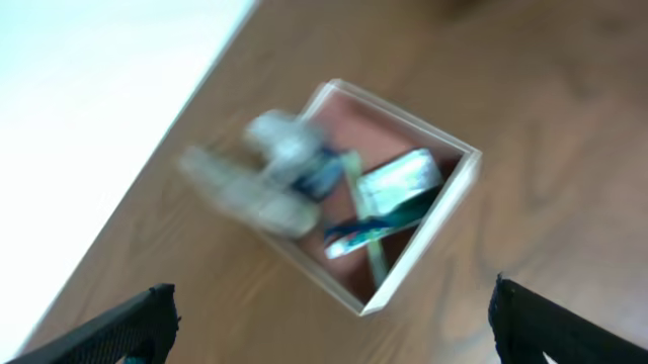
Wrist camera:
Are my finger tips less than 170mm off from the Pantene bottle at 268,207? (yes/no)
no
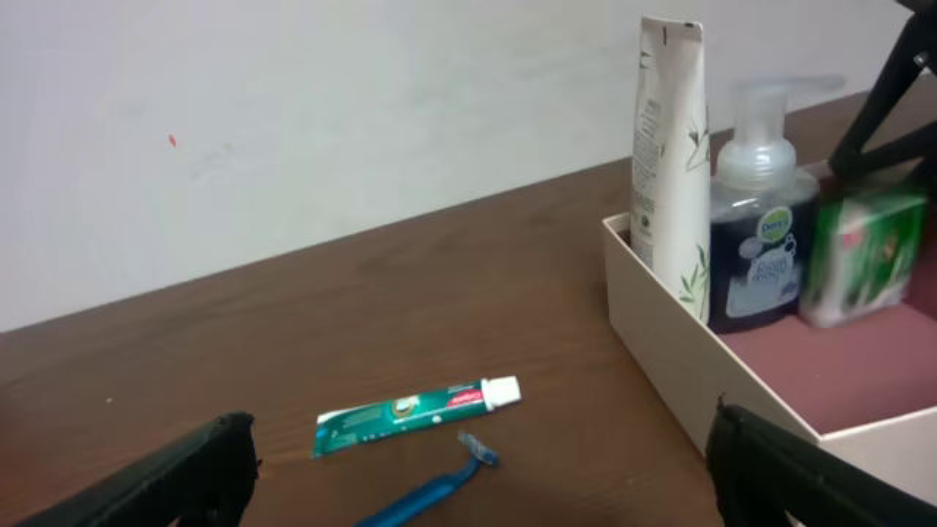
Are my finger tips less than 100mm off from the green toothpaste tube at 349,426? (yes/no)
no
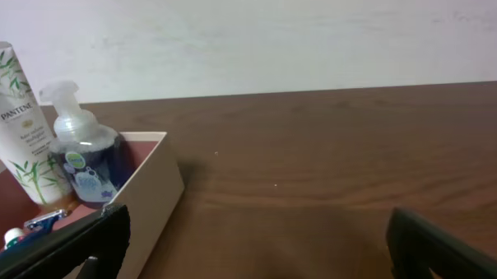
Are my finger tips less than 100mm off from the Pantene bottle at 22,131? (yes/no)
no
